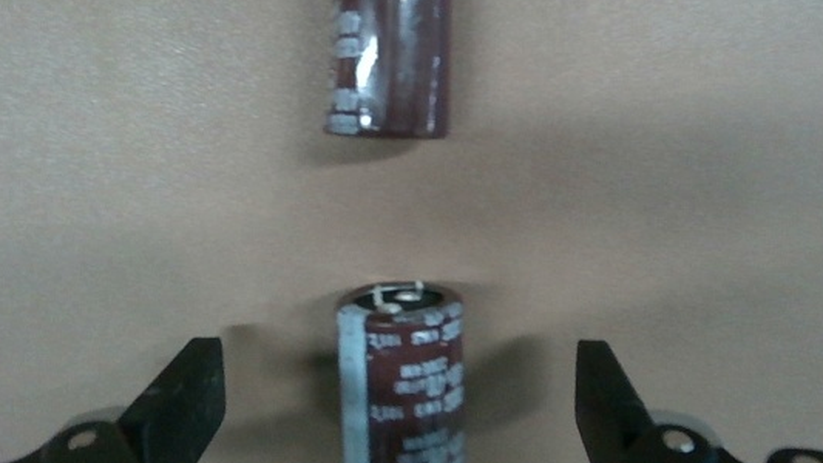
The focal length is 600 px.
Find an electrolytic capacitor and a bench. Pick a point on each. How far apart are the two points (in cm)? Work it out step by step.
Electrolytic capacitor: pixel (402, 403), depth ≈ 13.0 cm
Bench: pixel (711, 79), depth ≈ 16.1 cm
Gap across the image ≈ 11.1 cm
Depth gap = 16.1 − 13.0 = 3.1 cm
Straight-line distance = √(gap across the image² + depth gap²) = √(11.1² + 3.1²) = 11.5 cm
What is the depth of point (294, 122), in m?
0.154
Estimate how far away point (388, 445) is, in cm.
13.1
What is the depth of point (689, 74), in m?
0.161
